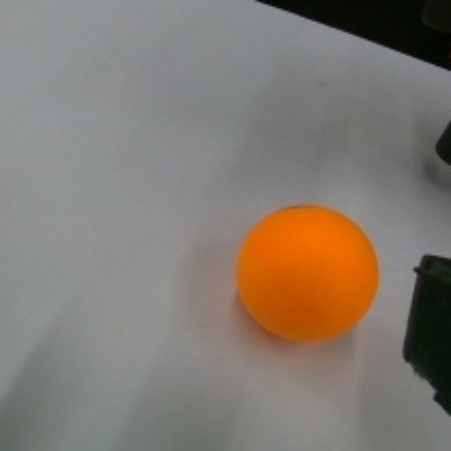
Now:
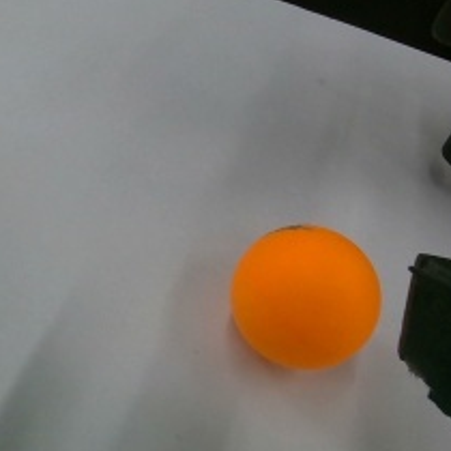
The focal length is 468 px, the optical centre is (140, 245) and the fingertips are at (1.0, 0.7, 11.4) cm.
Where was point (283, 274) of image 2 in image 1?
[286, 249]
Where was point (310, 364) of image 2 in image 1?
[313, 336]
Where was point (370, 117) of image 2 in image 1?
[367, 117]
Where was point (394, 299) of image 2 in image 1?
[395, 286]
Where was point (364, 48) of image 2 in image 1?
[360, 55]
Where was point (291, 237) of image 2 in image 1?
[292, 215]
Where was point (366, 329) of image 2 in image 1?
[365, 301]
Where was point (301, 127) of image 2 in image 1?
[301, 126]
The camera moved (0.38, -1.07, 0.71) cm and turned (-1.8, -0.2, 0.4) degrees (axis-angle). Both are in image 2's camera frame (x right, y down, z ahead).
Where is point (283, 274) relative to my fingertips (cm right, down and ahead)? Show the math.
In image 1: (286, 249)
Lens distortion: small
Corrected for the turn = (286, 249) rotated by (1.8, 0.2, -0.4) degrees = (288, 233)
Disparity in y = 233 - 274 = -41 px
Pixels from centre = 233 - 245 = -12 px
Depth = (focal length · move down - pixels from centre · move ahead) / disparity = (468 · (-1.07) - (-12) · 0.71) / (-41) = (-500.76 - (-8.52)) / (-41) = -492.24 / (-41) = 12.0 cm
Right of the camera = (x - centre x) · depth / focal length = (283 - 140) · 12.0 / 468 = 3.7 cm
Down from the camera = (y - centre y) · depth / focal length = (274 - 245) · 12.0 / 468 = 0.7 cm
Offset = (right, down, depth) - fingertips = (3.7, 0.7, 12.0) - (1.0, 0.7, 11.4) = (2.7, 0.0, 0.6) cm
Would closing now pinch that exact spot? maybe
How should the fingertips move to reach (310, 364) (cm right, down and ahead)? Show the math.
In image 1: (313, 336)
Lens distortion: small
Corrected for the turn = (313, 336) rotated by (1.8, 0.2, -0.4) degrees = (314, 320)
Disparity in y = 320 - 364 = -44 px
Pixels from centre = 320 - 245 = 75 px
Depth = (focal length · move down - pixels from centre · move ahead) / disparity = (468 · (-1.07) - 75 · 0.71) / (-44) = (-500.76 - 53.25) / (-44) = -554.01 / (-44) = 12.6 cm
Right of the camera = (x - centre x) · depth / focal length = (310 - 140) · 12.6 / 468 = 4.6 cm
Down from the camera = (y - centre y) · depth / focal length = (364 - 245) · 12.6 / 468 = 3.2 cm
Offset = (right, down, depth) - fingertips = (4.6, 3.2, 12.6) - (1.0, 0.7, 11.4) = (3.6, 2.5, 1.2) cm
Would closing now pinch that exact spot? no
